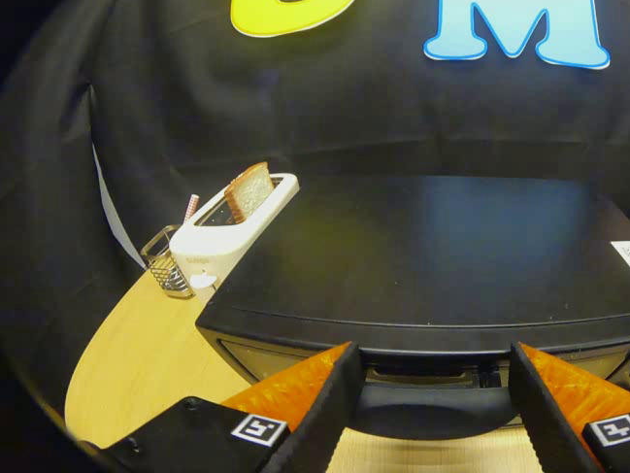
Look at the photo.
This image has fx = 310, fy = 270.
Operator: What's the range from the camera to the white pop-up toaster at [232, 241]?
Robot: around 0.321 m
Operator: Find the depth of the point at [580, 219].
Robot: around 0.185 m
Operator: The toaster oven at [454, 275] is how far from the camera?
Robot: around 0.169 m
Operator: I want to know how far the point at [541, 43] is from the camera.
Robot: around 0.331 m
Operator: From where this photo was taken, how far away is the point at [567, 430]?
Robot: around 0.049 m
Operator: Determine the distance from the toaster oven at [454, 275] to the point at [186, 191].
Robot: around 0.752 m
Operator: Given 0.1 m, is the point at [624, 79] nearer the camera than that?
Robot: no
